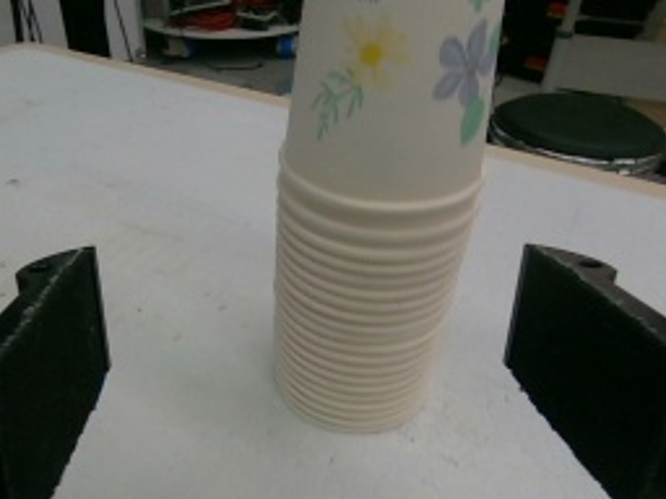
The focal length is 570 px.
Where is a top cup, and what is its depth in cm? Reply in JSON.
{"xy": [391, 105], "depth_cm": 15.9}
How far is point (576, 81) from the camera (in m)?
1.635
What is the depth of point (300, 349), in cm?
22.8
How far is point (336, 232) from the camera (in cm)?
18.5
